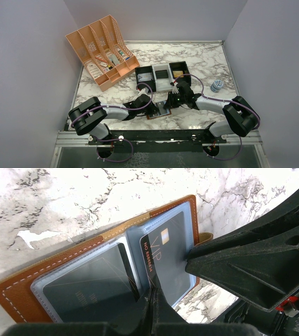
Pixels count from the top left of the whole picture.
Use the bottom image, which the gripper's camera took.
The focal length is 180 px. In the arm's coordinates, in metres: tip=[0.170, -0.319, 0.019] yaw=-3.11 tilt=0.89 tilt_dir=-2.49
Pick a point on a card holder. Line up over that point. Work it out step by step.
Card holder: at (13, 291)
Where the gripper would land: (143, 286)
Error right in the image ≈ -0.085 m
Error up in the image ≈ 0.033 m (as if seen from straight overhead; perspective puts the point's pixel below the landing spot)
Image right, in the arm's axes = (cos(yaw), sin(yaw)) = (cos(-3.11), sin(-3.11)) = (-1.000, -0.032)
Image up, in the arm's axes = (-sin(yaw), cos(yaw)) = (0.032, -1.000)
Move = error right · image right + error up · image up = -0.085 · (-1.000, -0.032) + 0.033 · (0.032, -1.000) = (0.086, -0.030) m
New position = tip + move = (0.170, -0.319) + (0.086, -0.030) = (0.256, -0.349) m
Length of the move = √(0.086² + (-0.030)²) = 0.091 m
Lined up already (within 0.02 m)? 0.091 ≥ 0.02, so no
